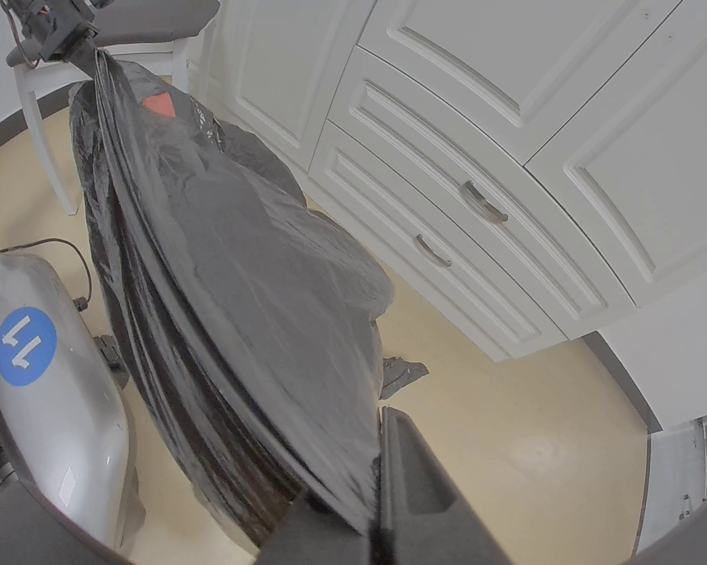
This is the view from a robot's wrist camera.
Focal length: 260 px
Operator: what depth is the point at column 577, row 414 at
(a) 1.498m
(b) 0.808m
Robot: (b) 0.808m
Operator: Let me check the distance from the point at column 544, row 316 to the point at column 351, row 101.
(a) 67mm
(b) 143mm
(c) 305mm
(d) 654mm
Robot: (d) 654mm
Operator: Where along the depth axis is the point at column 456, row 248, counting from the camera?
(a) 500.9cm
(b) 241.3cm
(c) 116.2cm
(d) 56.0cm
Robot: (d) 56.0cm
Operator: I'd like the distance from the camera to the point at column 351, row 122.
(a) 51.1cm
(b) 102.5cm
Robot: (a) 51.1cm
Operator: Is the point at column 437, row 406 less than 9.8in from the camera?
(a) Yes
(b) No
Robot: (b) No
